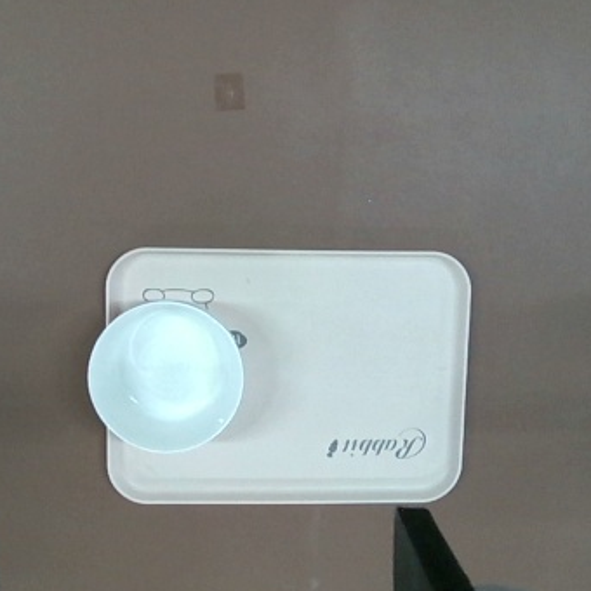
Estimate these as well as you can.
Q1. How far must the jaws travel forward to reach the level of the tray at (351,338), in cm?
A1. I'd say 41.0 cm.

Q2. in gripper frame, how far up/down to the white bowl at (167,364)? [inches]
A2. The gripper should go 2.0 in down.

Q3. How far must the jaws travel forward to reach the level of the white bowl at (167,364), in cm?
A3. I'd say 38.9 cm.

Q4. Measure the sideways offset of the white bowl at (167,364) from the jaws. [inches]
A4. About 2.0 in to the left, I think.

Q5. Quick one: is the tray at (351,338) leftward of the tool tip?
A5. no

